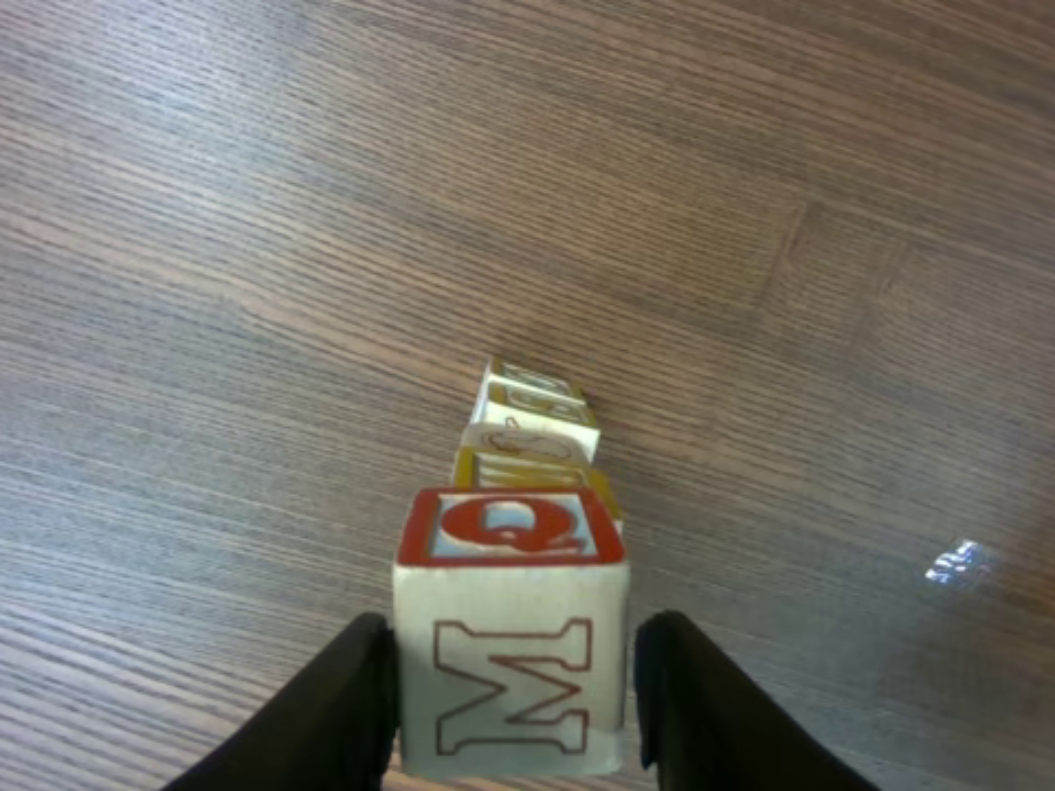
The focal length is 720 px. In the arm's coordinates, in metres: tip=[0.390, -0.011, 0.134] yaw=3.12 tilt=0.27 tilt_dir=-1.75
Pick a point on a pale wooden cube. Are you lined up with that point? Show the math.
Pale wooden cube: pixel (513, 559)
Spot straight below the gripper: (519, 649)
Error right in the image ≈ 0.000 m
Error up in the image ≈ 0.014 m
Image right, in the arm's axes = (cos(yaw), sin(yaw)) = (cos(3.12), sin(3.12)) = (-1.000, 0.022)
Image up, in the arm's axes = (-sin(yaw), cos(yaw)) = (-0.022, -1.000)
Move = error right · image right + error up · image up = 0.000 · (-1.000, 0.022) + 0.014 · (-0.022, -1.000) = (0.000, -0.014) m
New position = tip + move = (0.390, -0.011) + (0.000, -0.014) = (0.390, -0.025) m
Distance to move = √(0.000² + (-0.014)²) = 0.014 m
Lined up (within 0.02 m)? 0.014 < 0.02, so yes
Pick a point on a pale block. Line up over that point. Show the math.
Pale block: pixel (517, 407)
Spot straight below the gripper: (519, 649)
Error right in the image ≈ 0.003 m
Error up in the image ≈ 0.015 m
Image right, in the arm's axes = (cos(yaw), sin(yaw)) = (cos(3.12), sin(3.12)) = (-1.000, 0.022)
Image up, in the arm's axes = (-sin(yaw), cos(yaw)) = (-0.022, -1.000)
Move = error right · image right + error up · image up = 0.003 · (-1.000, 0.022) + 0.015 · (-0.022, -1.000) = (-0.003, -0.015) m
New position = tip + move = (0.390, -0.011) + (-0.003, -0.015) = (0.387, -0.026) m
Distance to move = √((-0.003)² + (-0.015)²) = 0.015 m
Lined up before the move (within 0.02 m)? 0.015 < 0.02, so yes
